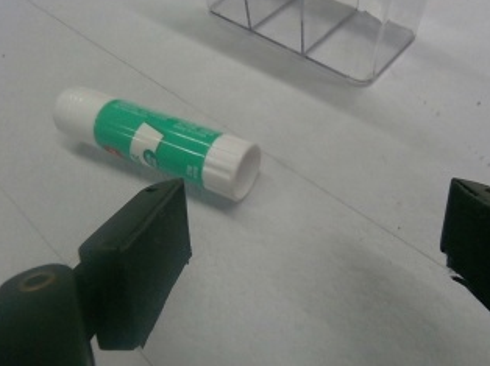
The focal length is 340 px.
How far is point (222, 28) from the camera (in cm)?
22.1
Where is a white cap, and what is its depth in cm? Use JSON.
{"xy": [80, 103], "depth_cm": 15.1}
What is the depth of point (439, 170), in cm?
15.6
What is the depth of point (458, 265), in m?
0.088
